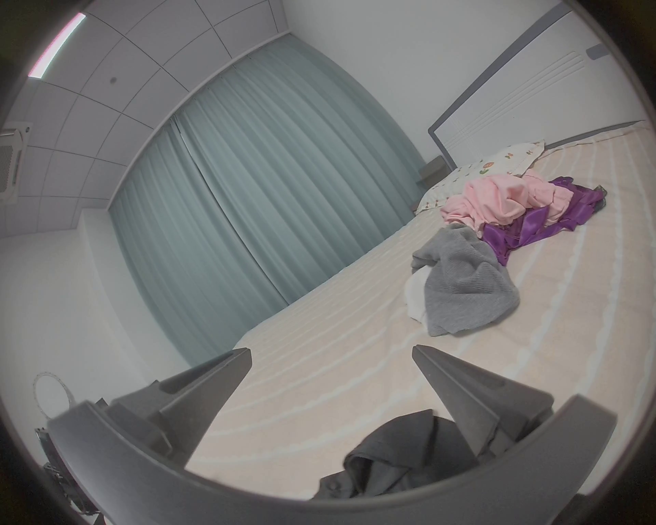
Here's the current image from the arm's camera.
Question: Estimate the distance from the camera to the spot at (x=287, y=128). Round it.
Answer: From the look of it, the spot at (x=287, y=128) is 128 cm from the camera.

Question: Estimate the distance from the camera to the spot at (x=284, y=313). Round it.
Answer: From the look of it, the spot at (x=284, y=313) is 103 cm from the camera.

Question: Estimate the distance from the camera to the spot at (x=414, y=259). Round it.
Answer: From the look of it, the spot at (x=414, y=259) is 38 cm from the camera.

